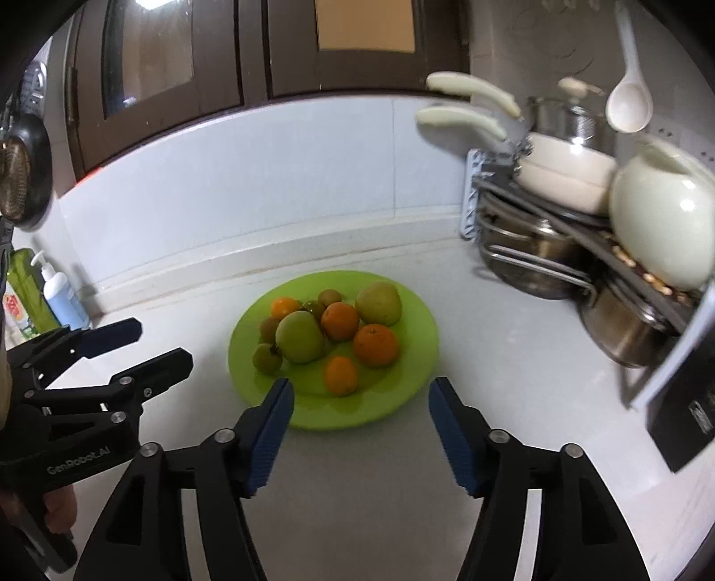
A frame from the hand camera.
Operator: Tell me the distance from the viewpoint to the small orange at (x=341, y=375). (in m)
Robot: 0.230 metres
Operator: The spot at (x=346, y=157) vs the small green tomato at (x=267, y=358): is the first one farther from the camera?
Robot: yep
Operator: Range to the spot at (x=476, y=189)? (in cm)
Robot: 39.5 centimetres
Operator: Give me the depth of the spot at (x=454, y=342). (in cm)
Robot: 29.0 centimetres
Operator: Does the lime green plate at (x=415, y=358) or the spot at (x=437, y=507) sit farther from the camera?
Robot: the lime green plate at (x=415, y=358)
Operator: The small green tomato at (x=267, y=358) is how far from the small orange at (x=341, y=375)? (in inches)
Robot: 2.9 inches
